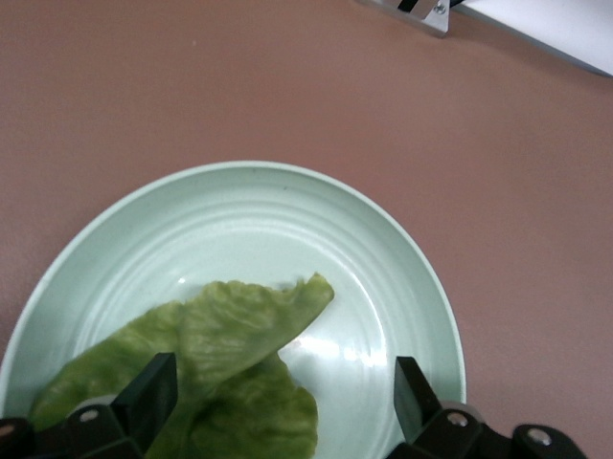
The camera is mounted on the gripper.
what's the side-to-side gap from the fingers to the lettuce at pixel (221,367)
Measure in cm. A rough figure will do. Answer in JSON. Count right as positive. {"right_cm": -3}
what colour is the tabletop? The tabletop is reddish brown.
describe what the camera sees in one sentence A leaf of lettuce lies on a round pale green plate on a brown surface, with two black gripper fingers at the bottom and part of a white and metallic object at the top right.
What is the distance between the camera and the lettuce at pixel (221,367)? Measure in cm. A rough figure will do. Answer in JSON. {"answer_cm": 15}
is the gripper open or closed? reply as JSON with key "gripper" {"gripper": "open"}
